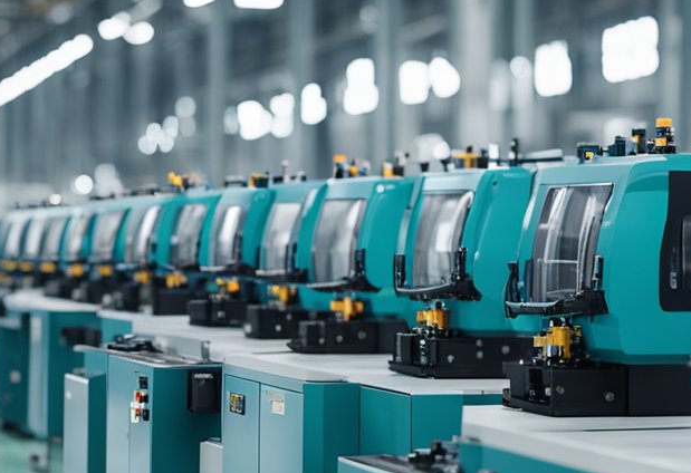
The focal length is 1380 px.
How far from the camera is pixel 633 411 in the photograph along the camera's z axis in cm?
296

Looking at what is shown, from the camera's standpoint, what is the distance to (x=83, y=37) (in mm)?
18365

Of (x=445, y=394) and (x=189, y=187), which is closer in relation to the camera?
(x=445, y=394)

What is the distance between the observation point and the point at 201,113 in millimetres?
21609

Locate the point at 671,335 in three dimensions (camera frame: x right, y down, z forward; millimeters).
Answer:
(695, 210, 2900)

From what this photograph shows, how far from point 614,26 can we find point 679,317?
11.4 m

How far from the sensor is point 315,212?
16.2ft

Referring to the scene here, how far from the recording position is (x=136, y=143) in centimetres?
2000

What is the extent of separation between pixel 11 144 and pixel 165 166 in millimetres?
6574

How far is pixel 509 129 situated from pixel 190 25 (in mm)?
11622

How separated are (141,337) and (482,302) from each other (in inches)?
75.2

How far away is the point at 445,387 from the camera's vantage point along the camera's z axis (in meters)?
3.36

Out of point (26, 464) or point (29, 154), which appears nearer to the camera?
point (26, 464)

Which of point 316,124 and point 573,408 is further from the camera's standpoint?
point 316,124

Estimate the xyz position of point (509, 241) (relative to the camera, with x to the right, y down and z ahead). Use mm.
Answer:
(432, 13, 3612)

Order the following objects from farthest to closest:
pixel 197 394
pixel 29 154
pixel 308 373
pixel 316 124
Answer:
pixel 29 154 > pixel 316 124 > pixel 197 394 > pixel 308 373

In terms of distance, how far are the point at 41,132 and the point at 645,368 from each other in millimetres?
21691

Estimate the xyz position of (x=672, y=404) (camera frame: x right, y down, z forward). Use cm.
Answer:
(72, 37, 299)

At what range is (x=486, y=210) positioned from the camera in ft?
12.0

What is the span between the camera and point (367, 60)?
17802 millimetres

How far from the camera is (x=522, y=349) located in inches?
146

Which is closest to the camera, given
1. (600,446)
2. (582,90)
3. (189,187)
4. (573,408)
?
(600,446)

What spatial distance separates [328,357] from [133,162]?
1614 centimetres
